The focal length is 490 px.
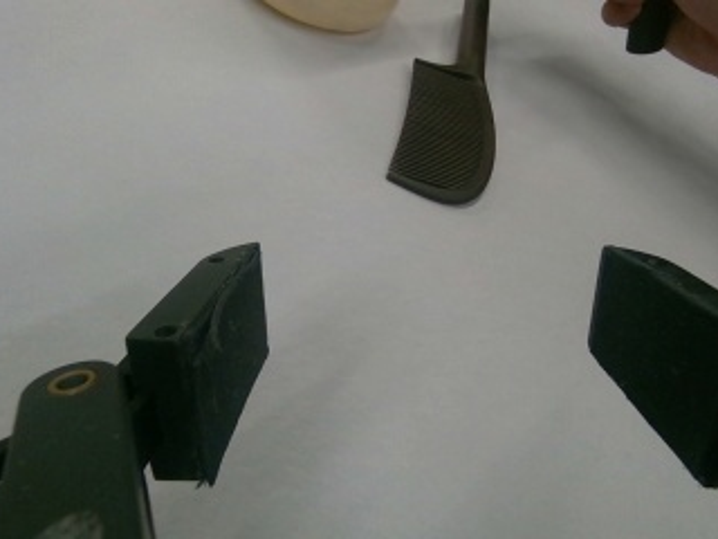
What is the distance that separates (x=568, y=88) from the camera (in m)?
0.352

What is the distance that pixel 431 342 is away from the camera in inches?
7.17

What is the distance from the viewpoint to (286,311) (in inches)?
6.67

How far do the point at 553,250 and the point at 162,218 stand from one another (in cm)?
17.8

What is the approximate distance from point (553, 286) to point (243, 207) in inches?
5.61

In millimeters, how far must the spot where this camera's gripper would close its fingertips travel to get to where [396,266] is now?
87

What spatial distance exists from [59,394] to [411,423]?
11.8cm

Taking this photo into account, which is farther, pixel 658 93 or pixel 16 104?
pixel 658 93

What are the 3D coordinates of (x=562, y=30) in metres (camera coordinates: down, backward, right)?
(-0.207, -0.413, 0.176)

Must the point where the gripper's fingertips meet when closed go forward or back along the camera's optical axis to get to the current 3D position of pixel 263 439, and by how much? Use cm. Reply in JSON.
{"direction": "forward", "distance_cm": 3.1}

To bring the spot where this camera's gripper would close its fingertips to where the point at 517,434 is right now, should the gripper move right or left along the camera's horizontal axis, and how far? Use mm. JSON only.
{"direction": "right", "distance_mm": 42}

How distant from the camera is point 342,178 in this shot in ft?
0.715

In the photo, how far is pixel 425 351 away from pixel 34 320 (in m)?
0.123

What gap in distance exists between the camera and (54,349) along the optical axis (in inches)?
5.43

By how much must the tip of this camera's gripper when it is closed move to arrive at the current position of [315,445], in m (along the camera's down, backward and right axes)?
(0.051, -0.035, -0.028)

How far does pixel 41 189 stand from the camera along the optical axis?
0.544 ft

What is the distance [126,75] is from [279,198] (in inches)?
3.41

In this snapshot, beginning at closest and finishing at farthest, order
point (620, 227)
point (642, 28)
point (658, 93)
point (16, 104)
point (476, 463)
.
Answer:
point (476, 463), point (16, 104), point (620, 227), point (642, 28), point (658, 93)

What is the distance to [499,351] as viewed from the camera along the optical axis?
0.191 metres

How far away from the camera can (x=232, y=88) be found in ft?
0.749

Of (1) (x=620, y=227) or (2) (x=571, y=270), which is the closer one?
(2) (x=571, y=270)

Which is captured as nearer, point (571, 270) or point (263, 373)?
point (263, 373)

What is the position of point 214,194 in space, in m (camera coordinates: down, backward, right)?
(-0.029, -0.189, -0.055)

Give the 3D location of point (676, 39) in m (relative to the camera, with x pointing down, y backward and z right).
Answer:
(-0.152, -0.311, 0.210)

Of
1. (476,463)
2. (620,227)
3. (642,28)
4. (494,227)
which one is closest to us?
(476,463)

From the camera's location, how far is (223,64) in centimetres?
23.7

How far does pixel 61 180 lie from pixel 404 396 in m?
0.139
